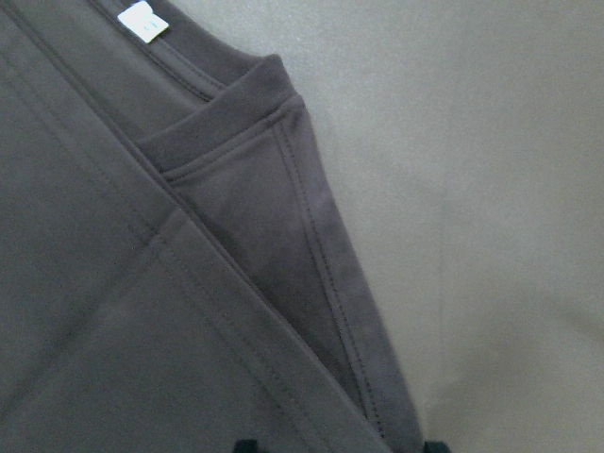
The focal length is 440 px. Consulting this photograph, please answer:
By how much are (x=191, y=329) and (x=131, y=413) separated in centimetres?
3.9

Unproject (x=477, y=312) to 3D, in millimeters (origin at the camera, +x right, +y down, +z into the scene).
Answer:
(61, 31, 153)

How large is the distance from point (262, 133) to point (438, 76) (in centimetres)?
6.9

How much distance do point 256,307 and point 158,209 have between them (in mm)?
54

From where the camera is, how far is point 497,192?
156 millimetres

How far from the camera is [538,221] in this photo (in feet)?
0.504

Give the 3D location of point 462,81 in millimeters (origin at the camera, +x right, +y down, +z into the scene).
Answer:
(59, -53, 162)

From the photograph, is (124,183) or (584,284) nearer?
(584,284)

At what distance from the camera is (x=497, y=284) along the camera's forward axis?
0.153 metres

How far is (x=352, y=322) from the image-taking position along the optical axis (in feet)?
0.519

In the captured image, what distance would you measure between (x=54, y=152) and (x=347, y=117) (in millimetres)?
121

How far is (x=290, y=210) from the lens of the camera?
0.540 ft

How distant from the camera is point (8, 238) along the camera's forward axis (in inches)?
7.02

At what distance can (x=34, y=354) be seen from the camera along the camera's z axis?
0.564 ft

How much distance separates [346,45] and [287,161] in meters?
0.051

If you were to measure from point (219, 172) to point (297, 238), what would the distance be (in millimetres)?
40

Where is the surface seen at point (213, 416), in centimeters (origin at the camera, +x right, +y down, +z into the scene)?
(-3.3, 7.0, 16.0)

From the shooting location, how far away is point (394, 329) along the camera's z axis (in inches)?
6.15

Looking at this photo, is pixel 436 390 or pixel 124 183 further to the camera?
pixel 124 183

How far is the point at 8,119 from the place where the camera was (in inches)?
7.24
